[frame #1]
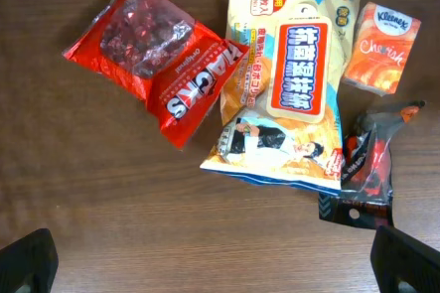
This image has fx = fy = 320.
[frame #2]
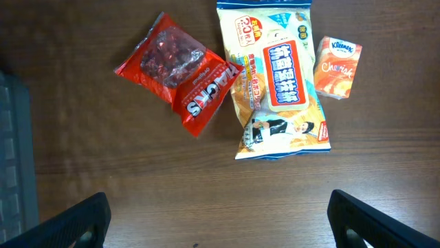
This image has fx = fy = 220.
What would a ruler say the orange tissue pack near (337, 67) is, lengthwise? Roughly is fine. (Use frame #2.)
8 cm

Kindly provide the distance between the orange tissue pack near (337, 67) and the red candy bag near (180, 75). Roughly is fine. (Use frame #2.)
21 cm

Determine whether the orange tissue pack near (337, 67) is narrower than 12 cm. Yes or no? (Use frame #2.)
yes

